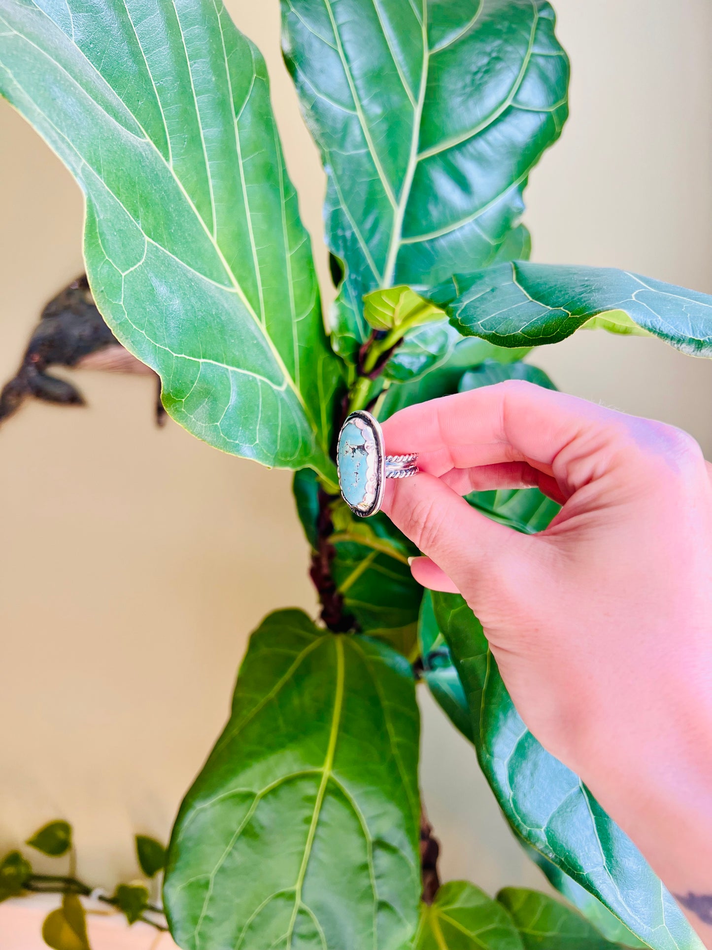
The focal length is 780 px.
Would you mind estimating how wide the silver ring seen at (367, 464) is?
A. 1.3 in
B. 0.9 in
B. 0.9 in

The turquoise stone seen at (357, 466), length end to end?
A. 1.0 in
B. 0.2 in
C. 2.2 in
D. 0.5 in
A. 1.0 in

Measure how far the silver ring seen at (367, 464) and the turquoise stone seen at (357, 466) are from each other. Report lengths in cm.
0.6 cm.

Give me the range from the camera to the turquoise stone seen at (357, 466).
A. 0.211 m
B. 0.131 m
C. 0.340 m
A. 0.211 m

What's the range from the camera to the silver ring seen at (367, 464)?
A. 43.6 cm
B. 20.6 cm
B. 20.6 cm

